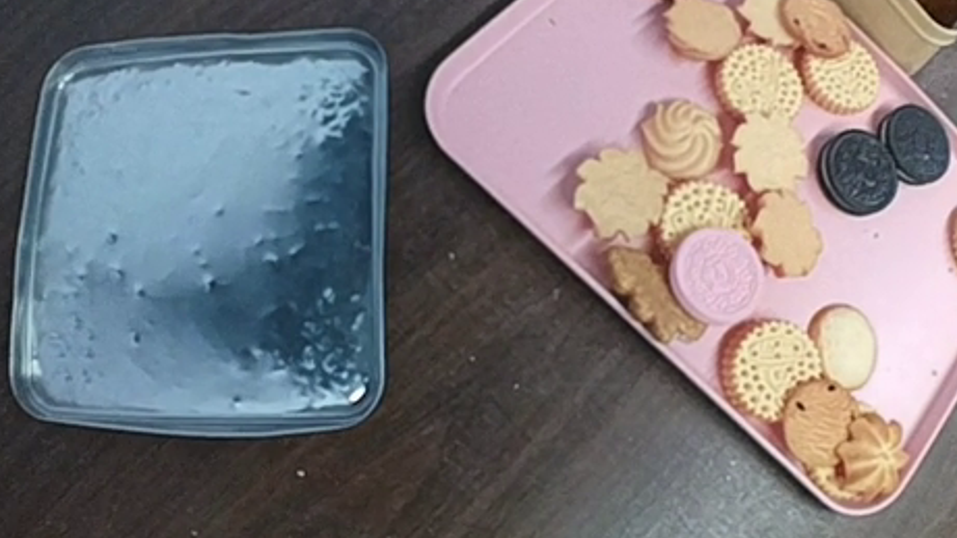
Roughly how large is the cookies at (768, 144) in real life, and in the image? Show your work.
Real span ≈ 3.5 cm
Endpoints: (767, 118), (771, 189)
Span in the image = √((771 − 767)² + (189 − 118)²) = 71 px
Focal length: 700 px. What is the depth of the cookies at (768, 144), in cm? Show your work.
Depth = focal length × real span / span in the image = 700 × 3.5 / 71 = 34.5 cm
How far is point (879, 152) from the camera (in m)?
0.343
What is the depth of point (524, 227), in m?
0.320
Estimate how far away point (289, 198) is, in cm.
30.2
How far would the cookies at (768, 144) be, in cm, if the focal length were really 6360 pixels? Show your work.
Depth = focal length × real span / span in the image = 6360 × 3.5 / 71 = 313.5 cm
